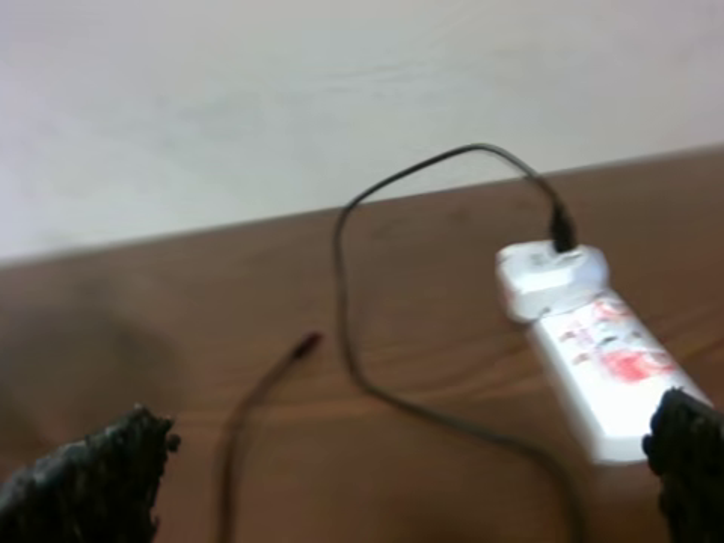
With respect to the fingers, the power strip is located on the right.
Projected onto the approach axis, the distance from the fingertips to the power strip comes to 16.3 centimetres.
